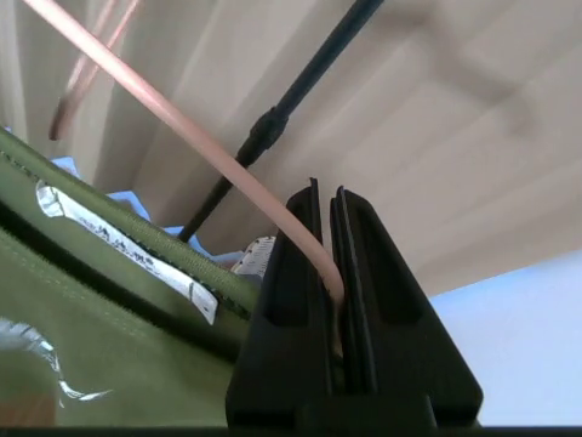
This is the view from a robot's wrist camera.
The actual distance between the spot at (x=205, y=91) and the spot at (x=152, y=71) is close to 0.110m.
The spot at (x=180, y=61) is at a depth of 0.755m.
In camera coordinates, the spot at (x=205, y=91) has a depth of 0.815m.
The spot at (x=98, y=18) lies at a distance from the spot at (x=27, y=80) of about 0.291m.
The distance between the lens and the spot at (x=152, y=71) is 0.784m.
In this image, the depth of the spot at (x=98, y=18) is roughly 0.688m.
